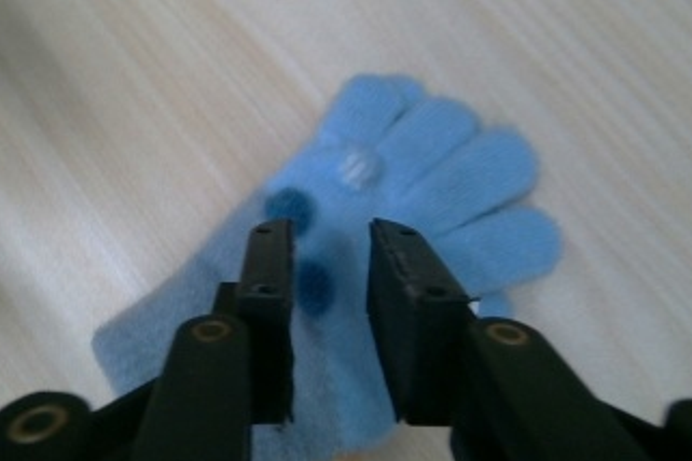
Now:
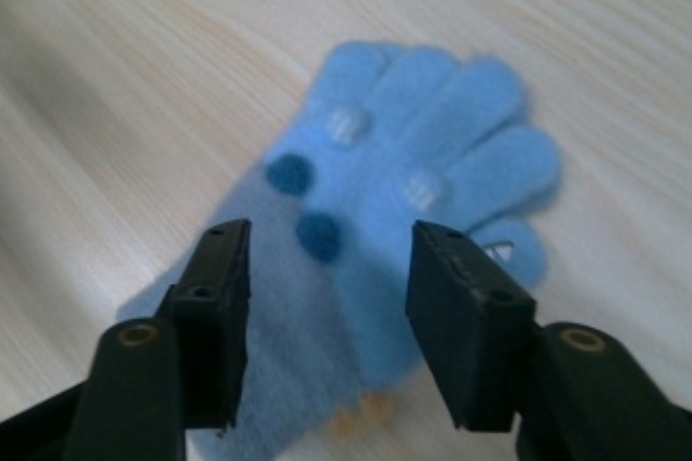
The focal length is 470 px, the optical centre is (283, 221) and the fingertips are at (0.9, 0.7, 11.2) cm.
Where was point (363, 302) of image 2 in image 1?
[346, 361]
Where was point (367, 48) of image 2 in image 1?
[387, 85]
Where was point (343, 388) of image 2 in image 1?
[320, 447]
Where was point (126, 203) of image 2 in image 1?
[103, 198]
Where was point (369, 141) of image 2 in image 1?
[377, 190]
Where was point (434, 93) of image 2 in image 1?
[449, 156]
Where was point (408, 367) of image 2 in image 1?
[385, 431]
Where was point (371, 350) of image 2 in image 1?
[354, 414]
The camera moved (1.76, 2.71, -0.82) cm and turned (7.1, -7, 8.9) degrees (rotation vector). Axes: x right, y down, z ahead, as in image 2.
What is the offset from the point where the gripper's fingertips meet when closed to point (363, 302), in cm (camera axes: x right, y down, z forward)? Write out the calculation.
Match in image 1: (346, 361)
Lens distortion: small
Without the rotation = (346, 361) rotated by (-7.1, 7, -8.9) degrees = (437, 415)
Shift in y = 415 − 302 = 113 px
Pixels from centre = 415 − 221 = 194 px
Depth = (focal length × move down − pixels from centre × move ahead) / shift = (470 × 2.71 − 194 × (-0.82)) / 113 = (1273.7 − (-159.08)) / 113 = 1432.78 / 113 = 12.7 cm
Right of the camera = (x − centre x) × depth / focal length = (363 − 283) × 12.7 / 470 = 2.2 cm
Down from the camera = (y − centre y) × depth / focal length = (302 − 221) × 12.7 / 470 = 2.2 cm
Offset = (right, down, depth) − fingertips = (2.2, 2.2, 12.7) − (0.9, 0.7, 11.2) = (1.3, 1.5, 1.5) cm
Would closing now pinch that exact spot? no
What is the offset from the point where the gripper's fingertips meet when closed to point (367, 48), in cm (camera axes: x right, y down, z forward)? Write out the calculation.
Match in image 1: (387, 85)
Lens distortion: small
Without the rotation = (387, 85) rotated by (-7.1, 7, -8.9) degrees = (427, 124)
Shift in y = 124 − 48 = 76 px
Pixels from centre = 124 − 221 = -97 px
Depth = (focal length × move down − pixels from centre × move ahead) / shift = (470 × 2.71 − (-97) × (-0.82)) / 76 = (1273.7 − 79.54) / 76 = 1194.16 / 76 = 15.7 cm
Right of the camera = (x − centre x) × depth / focal length = (367 − 283) × 15.7 / 470 = 2.8 cm
Down from the camera = (y − centre y) × depth / focal length = (48 − 221) × 15.7 / 470 = -5.8 cm
Offset = (right, down, depth) − fingertips = (2.8, -5.8, 15.7) − (0.9, 0.7, 11.2) = (1.9, -6.5, 4.5) cm
Would closing now pinch that exact spot? no
